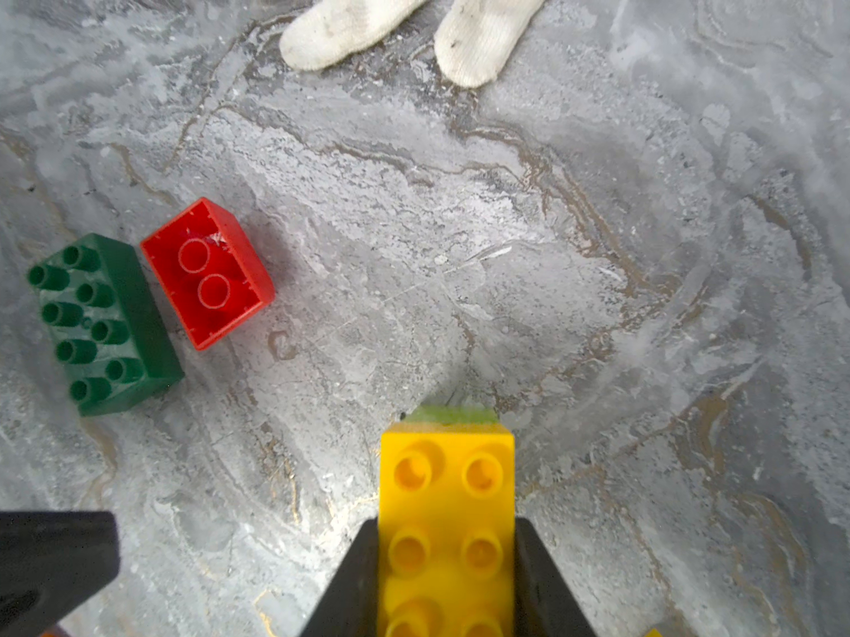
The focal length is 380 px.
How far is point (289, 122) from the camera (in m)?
0.17
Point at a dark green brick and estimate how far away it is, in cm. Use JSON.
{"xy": [117, 359], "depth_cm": 14.4}
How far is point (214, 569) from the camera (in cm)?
15.7
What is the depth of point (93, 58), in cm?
17.6
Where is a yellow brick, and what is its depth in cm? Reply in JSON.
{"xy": [445, 520], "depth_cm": 8.6}
